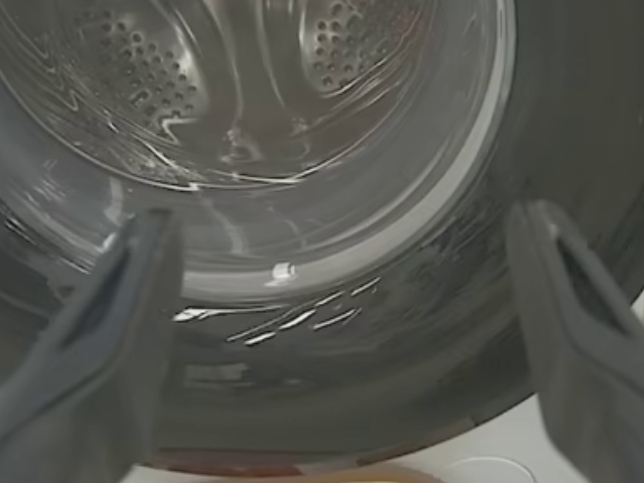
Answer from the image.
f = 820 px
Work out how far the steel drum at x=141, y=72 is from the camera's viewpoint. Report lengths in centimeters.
49.3 cm.

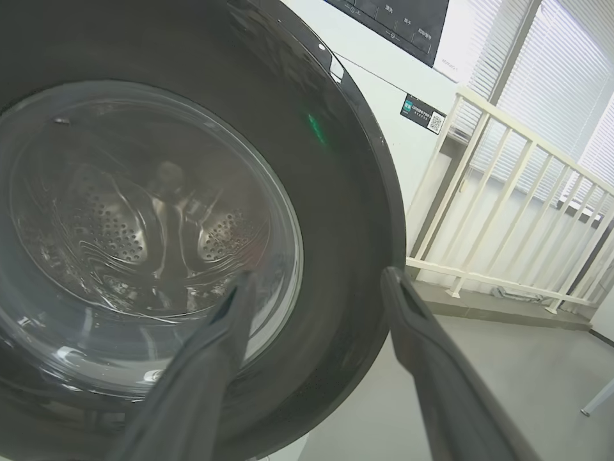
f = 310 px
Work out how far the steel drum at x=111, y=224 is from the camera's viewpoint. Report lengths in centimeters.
35.8 cm.

